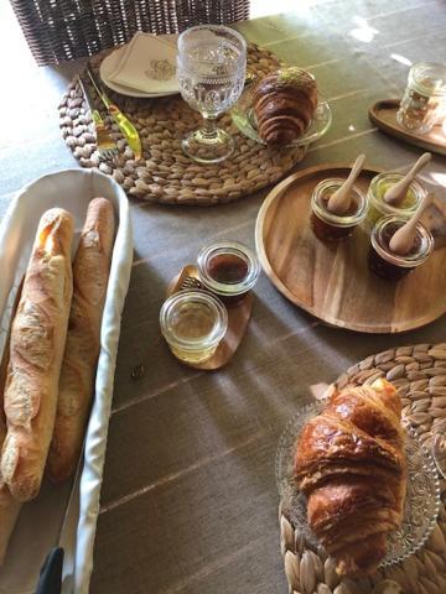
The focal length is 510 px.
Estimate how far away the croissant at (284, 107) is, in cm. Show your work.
Edge pixels: (284, 67), (284, 146)
Actual size across the line of sight ≈ 14.8 cm
Size in the image = 146 - 67 = 79 px
Depth = focal length × actual size / size in the image = 510 × 14.8 / 79 = 95.5 cm
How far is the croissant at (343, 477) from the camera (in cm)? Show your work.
Edge pixels: (343, 389), (358, 575)
Actual size across the line of sight ≈ 19.4 cm
Size in the image = √((358 - 343)² + (575 - 389)²) = 187 px
Depth = focal length × actual size / size in the image = 510 × 19.4 / 187 = 52.9 cm
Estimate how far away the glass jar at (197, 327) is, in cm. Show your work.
Edge pixels: (193, 289), (193, 365)
Actual size across the line of sight ≈ 10.8 cm
Size in the image = 365 - 289 = 76 px
Depth = focal length × actual size / size in the image = 510 × 10.8 / 76 = 72.5 cm
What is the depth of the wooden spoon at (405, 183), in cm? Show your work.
Edge pixels: (427, 152), (387, 204)
Actual size across the line of sight ≈ 10.7 cm
Size in the image = √((427 - 387)² + (204 - 152)²) = 66 px
Depth = focal length × actual size / size in the image = 510 × 10.7 / 66 = 82.7 cm
